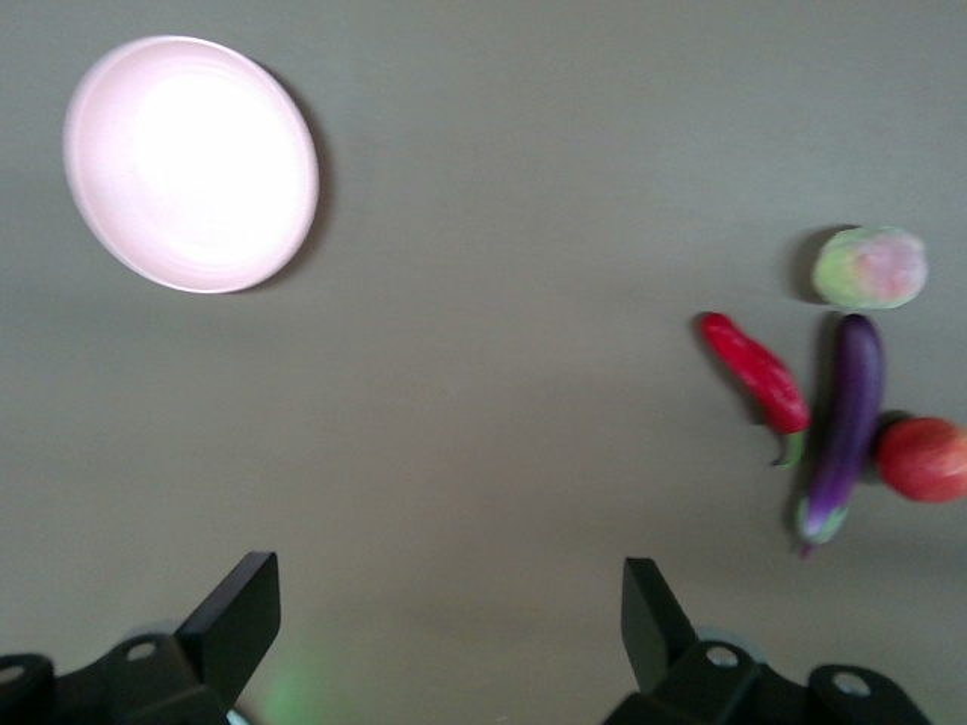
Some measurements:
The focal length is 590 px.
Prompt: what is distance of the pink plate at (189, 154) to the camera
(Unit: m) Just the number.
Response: 0.483

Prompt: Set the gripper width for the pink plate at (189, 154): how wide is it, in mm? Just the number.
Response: 200

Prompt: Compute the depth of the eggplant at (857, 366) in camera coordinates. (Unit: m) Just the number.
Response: 0.508

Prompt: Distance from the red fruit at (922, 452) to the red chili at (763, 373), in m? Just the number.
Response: 0.152

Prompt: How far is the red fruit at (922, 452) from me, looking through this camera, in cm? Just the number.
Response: 50.2

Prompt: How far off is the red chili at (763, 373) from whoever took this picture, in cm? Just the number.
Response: 50.8

